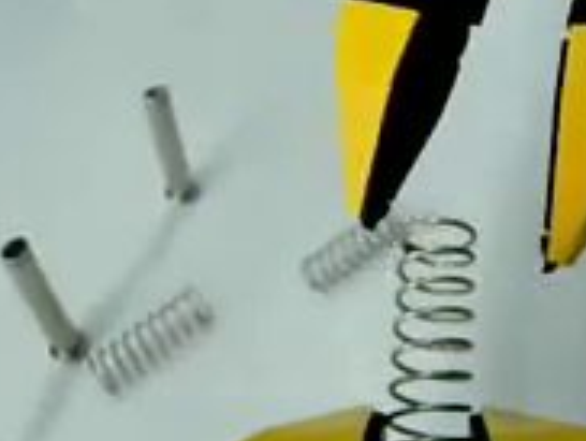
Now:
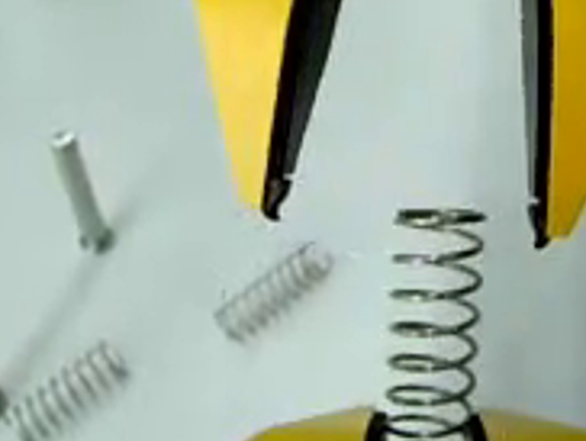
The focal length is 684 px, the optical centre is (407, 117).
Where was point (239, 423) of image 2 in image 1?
[321, 371]
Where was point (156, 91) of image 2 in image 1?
[239, 50]
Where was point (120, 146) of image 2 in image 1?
[208, 101]
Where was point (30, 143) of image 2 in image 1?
[117, 94]
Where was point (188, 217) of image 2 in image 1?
[273, 172]
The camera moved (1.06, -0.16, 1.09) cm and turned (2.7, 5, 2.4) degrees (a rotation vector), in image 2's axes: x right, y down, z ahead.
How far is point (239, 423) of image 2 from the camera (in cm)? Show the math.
In image 1: (321, 371)
Lens distortion: too large to triangulate
Depth by eye ~ 21.4 cm
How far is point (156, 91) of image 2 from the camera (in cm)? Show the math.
In image 1: (239, 50)
Lens distortion: too large to triangulate
Depth by eye ~ 39.6 cm
